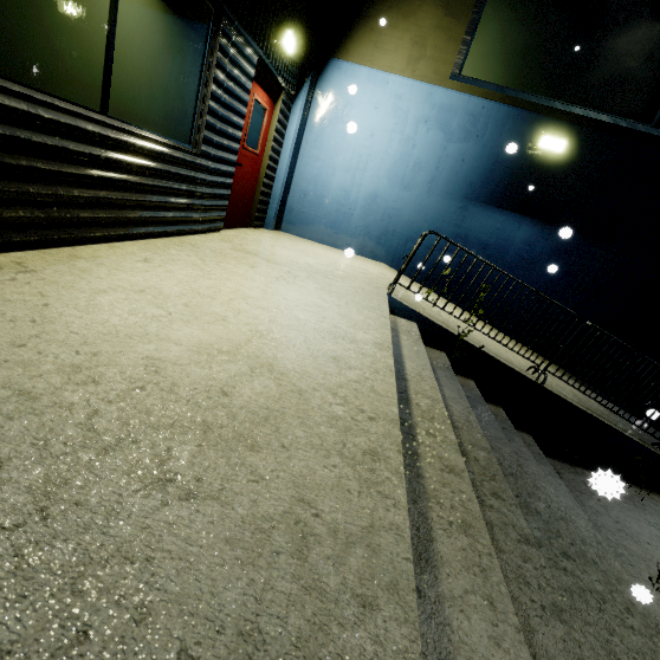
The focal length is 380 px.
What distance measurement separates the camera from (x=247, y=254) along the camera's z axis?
15.8 feet

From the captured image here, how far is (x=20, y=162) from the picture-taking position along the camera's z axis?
2335 mm

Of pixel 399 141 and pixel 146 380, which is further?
pixel 399 141

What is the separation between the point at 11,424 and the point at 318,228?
7755mm

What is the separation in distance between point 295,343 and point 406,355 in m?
1.64

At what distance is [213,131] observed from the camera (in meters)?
4.64

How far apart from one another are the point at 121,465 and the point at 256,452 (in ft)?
1.46

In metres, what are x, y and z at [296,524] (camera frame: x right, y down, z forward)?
(-0.10, 0.58, 1.14)

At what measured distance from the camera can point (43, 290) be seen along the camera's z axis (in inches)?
82.0

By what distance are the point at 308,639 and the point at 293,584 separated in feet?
0.41

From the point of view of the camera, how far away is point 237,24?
4.38 meters

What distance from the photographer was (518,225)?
794 centimetres

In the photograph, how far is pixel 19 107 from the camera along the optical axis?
2.22 metres

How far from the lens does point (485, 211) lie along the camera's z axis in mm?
7935

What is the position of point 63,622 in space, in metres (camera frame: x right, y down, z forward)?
(-0.53, 0.58, 0.73)

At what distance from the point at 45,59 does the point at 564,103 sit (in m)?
8.37

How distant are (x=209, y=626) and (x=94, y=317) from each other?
1684mm

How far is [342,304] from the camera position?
384 centimetres

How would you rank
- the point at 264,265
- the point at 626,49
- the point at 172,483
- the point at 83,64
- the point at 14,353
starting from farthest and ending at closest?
1. the point at 626,49
2. the point at 264,265
3. the point at 83,64
4. the point at 14,353
5. the point at 172,483

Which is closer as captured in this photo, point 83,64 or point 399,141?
point 83,64

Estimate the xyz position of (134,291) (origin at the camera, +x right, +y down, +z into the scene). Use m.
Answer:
(-1.32, -0.26, 2.48)

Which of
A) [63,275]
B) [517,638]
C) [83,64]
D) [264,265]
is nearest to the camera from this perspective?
[517,638]

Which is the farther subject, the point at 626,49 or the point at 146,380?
the point at 626,49
